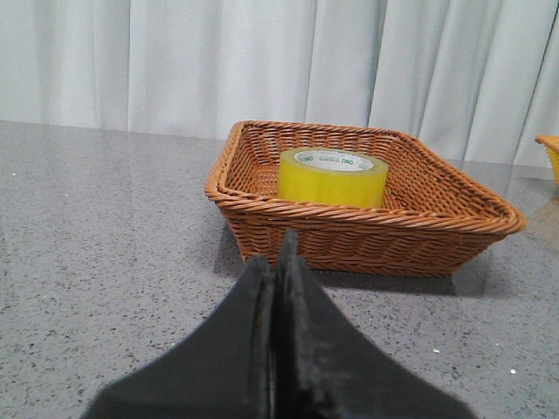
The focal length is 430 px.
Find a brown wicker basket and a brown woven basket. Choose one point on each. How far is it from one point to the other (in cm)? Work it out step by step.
Brown wicker basket: at (367, 223), depth ~ 29.5 cm
Brown woven basket: at (463, 229), depth ~ 29.9 cm
Difference in the image plane ~ 6.7 cm
Depth difference = 29.9 - 29.5 = 0.4 cm
Distance = sqrt(difference in the image plane**2 + depth difference**2) = sqrt(6.7**2 + 0.4**2) = 6.7 cm
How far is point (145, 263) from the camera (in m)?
0.34
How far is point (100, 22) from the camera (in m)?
0.71
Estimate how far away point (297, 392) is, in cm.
6.6
